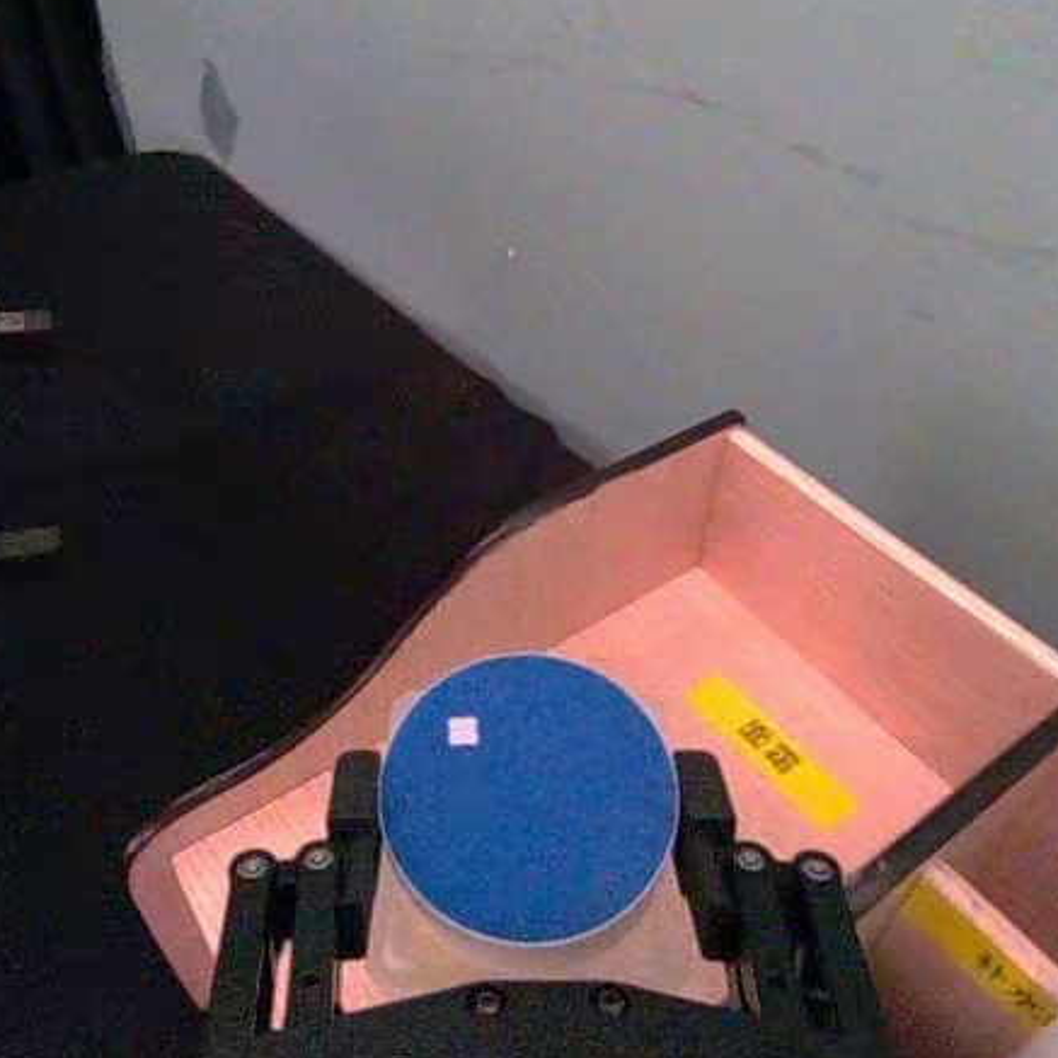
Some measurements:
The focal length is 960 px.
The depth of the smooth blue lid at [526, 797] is 145mm.
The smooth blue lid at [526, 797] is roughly 46mm across.
